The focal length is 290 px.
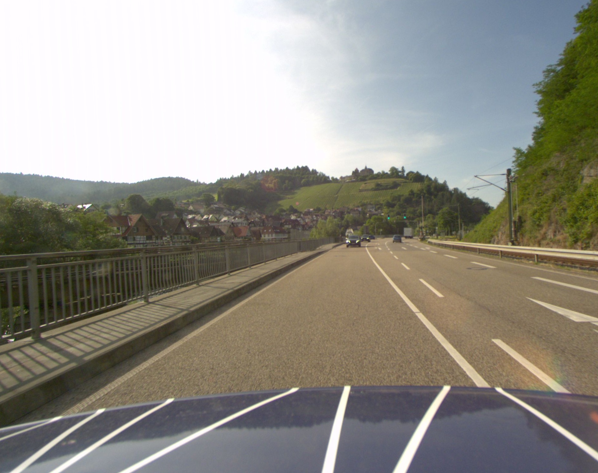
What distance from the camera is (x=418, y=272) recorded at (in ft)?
36.7

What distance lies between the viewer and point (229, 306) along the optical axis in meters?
7.58

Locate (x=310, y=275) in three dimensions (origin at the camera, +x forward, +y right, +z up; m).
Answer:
(12.60, 0.61, -1.68)

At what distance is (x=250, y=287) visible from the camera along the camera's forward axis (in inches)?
363

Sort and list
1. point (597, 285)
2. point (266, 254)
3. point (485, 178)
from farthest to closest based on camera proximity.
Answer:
point (485, 178) > point (266, 254) > point (597, 285)

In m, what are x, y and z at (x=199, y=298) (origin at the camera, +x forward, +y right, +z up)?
(8.00, -2.43, -1.58)

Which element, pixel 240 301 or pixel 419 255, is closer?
pixel 240 301

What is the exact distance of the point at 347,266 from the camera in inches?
573

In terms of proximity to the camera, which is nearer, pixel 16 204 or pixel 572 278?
pixel 572 278

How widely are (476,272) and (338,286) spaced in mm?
5583

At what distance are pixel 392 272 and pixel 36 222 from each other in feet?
166

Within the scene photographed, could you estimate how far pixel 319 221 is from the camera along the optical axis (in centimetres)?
5576

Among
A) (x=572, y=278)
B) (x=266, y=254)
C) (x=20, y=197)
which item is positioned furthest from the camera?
(x=20, y=197)

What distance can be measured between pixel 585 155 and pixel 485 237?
18411 mm

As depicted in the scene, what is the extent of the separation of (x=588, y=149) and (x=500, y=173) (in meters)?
8.19

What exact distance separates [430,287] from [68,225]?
5121 cm

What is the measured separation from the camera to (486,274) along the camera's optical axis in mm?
9769

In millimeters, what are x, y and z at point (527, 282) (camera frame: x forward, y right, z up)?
(7907, 6944, -1393)

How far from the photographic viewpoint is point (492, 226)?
3356cm

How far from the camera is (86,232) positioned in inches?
2110

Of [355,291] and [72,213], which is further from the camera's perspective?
[72,213]

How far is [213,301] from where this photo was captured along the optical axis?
293 inches

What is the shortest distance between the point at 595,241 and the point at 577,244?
4.66ft
